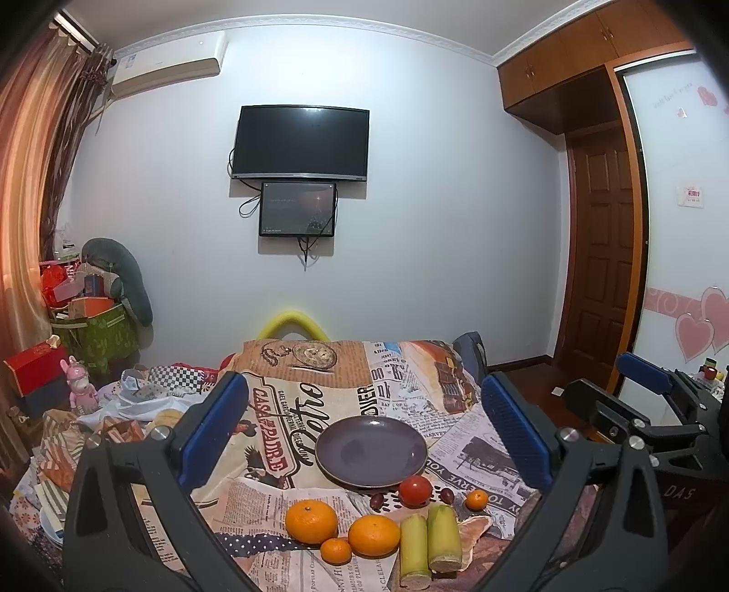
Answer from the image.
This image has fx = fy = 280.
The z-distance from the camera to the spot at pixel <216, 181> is 1.3m.
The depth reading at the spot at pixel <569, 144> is 1.6m.
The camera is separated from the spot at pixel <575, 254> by 1.8m.
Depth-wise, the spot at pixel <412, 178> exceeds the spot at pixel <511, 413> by 1.5m.
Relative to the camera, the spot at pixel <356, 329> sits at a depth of 1.6m.
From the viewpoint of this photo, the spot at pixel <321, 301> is 1.5m away.
